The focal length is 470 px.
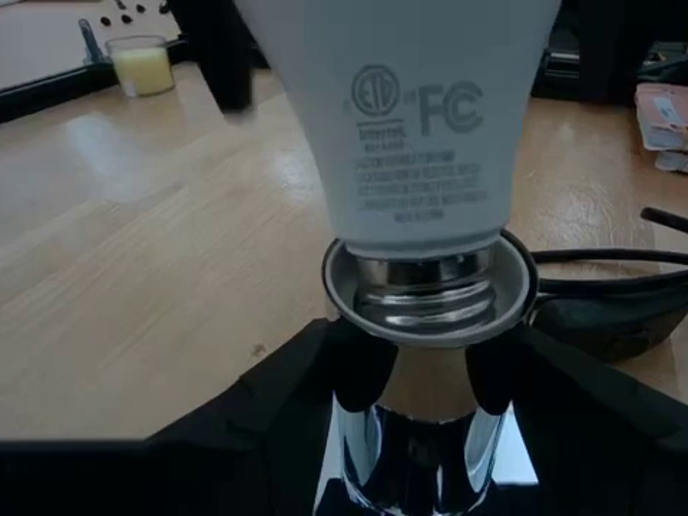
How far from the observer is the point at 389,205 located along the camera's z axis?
0.072 m

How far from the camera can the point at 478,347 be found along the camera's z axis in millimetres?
82

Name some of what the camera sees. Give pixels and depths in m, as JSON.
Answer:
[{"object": "chrome socket", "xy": [407, 459], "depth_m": 0.098}]

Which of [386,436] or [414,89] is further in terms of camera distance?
[386,436]

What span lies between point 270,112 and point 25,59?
1.092 ft

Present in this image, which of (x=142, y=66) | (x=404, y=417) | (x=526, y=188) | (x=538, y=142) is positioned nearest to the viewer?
(x=404, y=417)

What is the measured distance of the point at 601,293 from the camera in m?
0.161

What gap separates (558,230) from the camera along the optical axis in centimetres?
23.8

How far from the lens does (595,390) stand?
0.068 metres

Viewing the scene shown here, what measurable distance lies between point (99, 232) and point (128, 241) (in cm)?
2.1

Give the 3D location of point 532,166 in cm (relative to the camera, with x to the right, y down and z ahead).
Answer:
(12.5, -6.0, 29.9)

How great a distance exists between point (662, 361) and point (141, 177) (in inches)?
11.81

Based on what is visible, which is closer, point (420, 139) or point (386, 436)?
point (420, 139)

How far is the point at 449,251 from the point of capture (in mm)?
76

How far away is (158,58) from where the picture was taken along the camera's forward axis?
437mm

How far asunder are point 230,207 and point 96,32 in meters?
0.574

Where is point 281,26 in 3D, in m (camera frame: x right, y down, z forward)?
(-0.008, -0.031, 0.063)

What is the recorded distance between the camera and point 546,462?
8.2 centimetres
